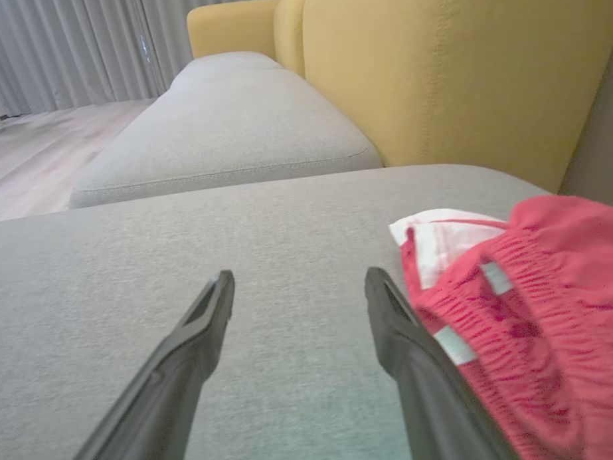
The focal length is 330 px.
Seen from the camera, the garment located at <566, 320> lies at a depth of 11.3 centimetres.
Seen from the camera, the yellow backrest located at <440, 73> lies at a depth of 48.3 centimetres.
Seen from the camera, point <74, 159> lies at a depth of 177.6 centimetres.
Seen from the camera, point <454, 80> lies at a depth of 48.1 centimetres.
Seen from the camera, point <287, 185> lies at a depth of 37.8 centimetres.
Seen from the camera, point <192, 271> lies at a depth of 22.9 centimetres.
